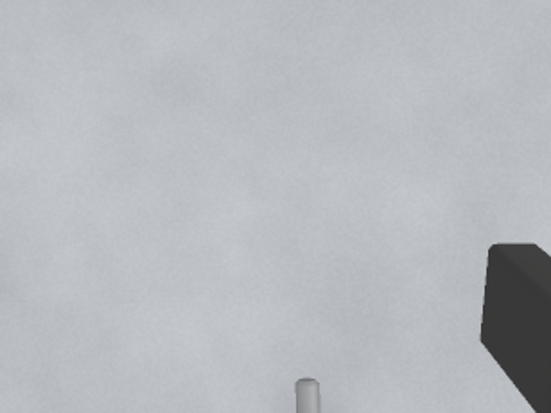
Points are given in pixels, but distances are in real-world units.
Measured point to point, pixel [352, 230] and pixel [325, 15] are 54 mm apart.
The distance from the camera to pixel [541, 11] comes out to 178 mm.
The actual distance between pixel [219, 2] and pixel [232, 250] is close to 63 mm.
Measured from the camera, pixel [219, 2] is 179 mm away.
